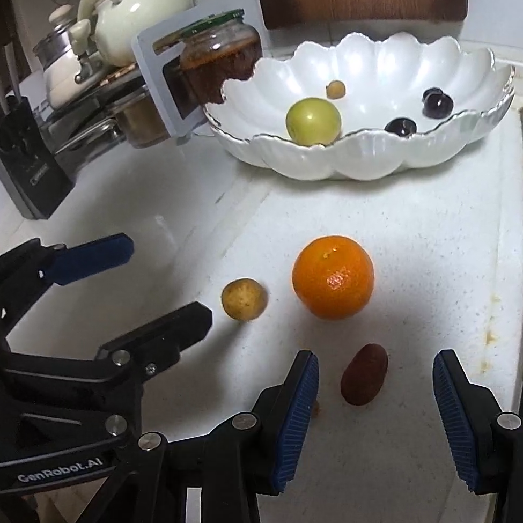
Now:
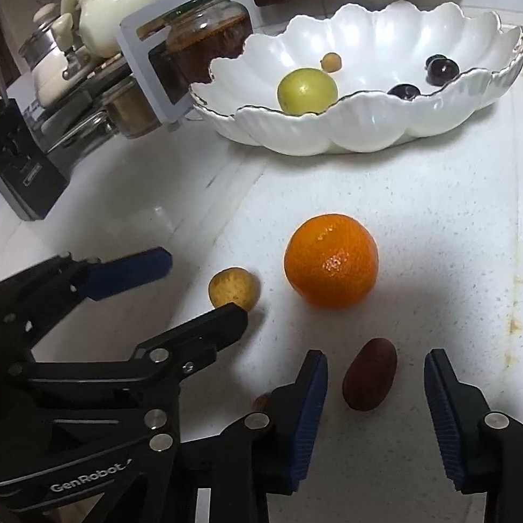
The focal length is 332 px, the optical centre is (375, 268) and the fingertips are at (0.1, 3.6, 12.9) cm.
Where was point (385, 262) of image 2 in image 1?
[379, 279]
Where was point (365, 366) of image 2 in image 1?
[361, 368]
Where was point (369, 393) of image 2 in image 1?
[363, 391]
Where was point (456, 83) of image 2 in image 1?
[448, 123]
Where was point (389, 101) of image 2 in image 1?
[389, 138]
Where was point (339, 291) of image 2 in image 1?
[339, 303]
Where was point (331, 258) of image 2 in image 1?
[335, 274]
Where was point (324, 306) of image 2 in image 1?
[326, 315]
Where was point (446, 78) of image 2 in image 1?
[440, 112]
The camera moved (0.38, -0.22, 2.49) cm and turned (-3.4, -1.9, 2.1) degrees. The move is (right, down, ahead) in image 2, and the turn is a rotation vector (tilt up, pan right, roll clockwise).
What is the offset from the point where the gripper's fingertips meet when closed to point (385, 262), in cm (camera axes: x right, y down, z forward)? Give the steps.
Same point in image 1: (379, 279)
Lens distortion: small
Without the rotation = (379, 279) rotated by (3.4, 1.9, -2.1) degrees = (390, 259)
Disparity in x = 390 − 385 = 5 px, too small to triangulate
Depth ≈ 17.7 cm
Right of the camera = (x − centre x) × depth ÷ focal length = (385 − 375) × 17.7 ÷ 332 = 0.5 cm
Down from the camera = (y − centre y) × depth ÷ focal length = (262 − 268) × 17.7 ÷ 332 = -0.3 cm
Offset = (right, down, depth) − fingertips = (0.5, -0.3, 17.7) − (0.1, 3.6, 12.9) = (0.4, -3.9, 4.8) cm
Is that point where the fingertips would close? no
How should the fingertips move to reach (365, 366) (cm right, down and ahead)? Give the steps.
Same point in image 1: (361, 368)
Lens distortion: small
Without the rotation = (361, 368) rotated by (3.4, 1.9, -2.1) degrees = (375, 347)
Disparity in y = 347 − 366 = -19 px
Pixels from centre = 347 − 268 = 79 px
Depth = (focal length × move down − pixels from centre × move ahead) ÷ disparity = (332 × (-0.22) − 79 × 2.49) ÷ (-19) = (-73.04 − 196.71) ÷ (-19) = -269.75 ÷ (-19) = 14.2 cm
Right of the camera = (x − centre x) × depth ÷ focal length = (365 − 375) × 14.2 ÷ 332 = -0.4 cm
Down from the camera = (y − centre y) × depth ÷ focal length = (366 − 268) × 14.2 ÷ 332 = 4.2 cm
Offset = (right, down, depth) − fingertips = (-0.4, 4.2, 14.2) − (0.1, 3.6, 12.9) = (-0.5, 0.6, 1.3) cm
Is that point where the fingertips would close? maybe
